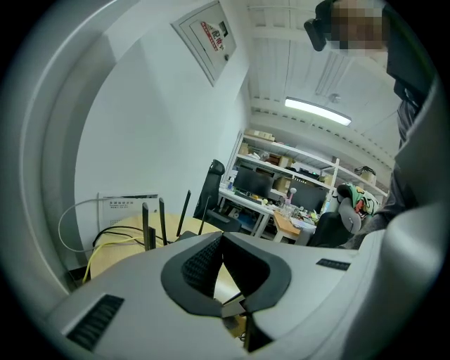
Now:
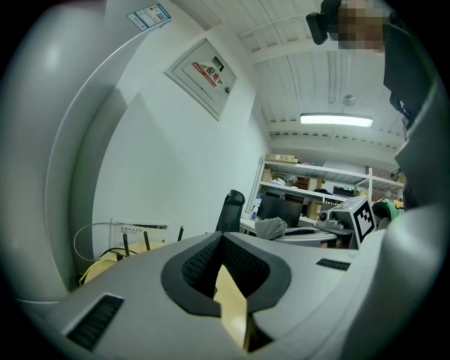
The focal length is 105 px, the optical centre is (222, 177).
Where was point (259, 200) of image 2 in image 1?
[235, 171]
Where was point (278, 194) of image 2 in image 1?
[250, 167]
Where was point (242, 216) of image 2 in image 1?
[220, 186]
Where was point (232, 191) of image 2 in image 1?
[214, 161]
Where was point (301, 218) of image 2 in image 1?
[271, 190]
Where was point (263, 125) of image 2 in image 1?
[247, 99]
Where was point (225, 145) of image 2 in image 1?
[215, 113]
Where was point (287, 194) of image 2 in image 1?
[258, 168]
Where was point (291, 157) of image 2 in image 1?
[269, 135]
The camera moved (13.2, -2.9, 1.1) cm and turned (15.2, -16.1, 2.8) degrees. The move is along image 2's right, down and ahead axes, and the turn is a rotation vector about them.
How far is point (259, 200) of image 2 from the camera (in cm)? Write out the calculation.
Same point in image 1: (235, 171)
Lens distortion: small
Without the rotation = (235, 171) rotated by (-15.2, 16.1, -2.8) degrees = (268, 199)
Parallax in x = 268 - 259 = 9 px, too small to triangulate
Estimated depth ~ 186.7 cm
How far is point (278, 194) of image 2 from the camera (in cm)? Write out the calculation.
Same point in image 1: (250, 167)
Lens distortion: small
Without the rotation = (250, 167) rotated by (-15.2, 16.1, -2.8) degrees = (286, 193)
Parallax in x = 286 - 278 = 8 px, too small to triangulate
Estimated depth ~ 227.8 cm
